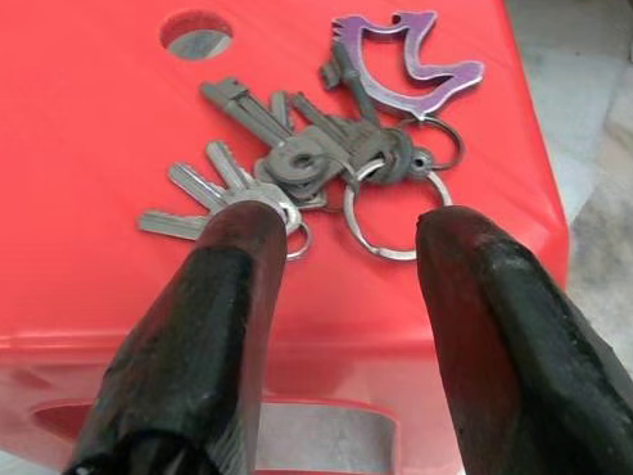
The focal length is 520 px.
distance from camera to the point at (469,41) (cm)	18.5
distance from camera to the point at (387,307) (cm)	15.0
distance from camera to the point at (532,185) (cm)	15.9
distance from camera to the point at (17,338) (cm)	15.2
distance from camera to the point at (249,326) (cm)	6.5
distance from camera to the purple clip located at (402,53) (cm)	18.7
